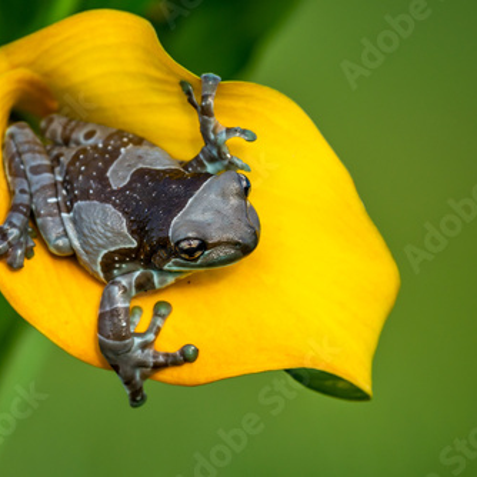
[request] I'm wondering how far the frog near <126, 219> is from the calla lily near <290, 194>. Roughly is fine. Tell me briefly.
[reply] The distance is about 3 centimeters.
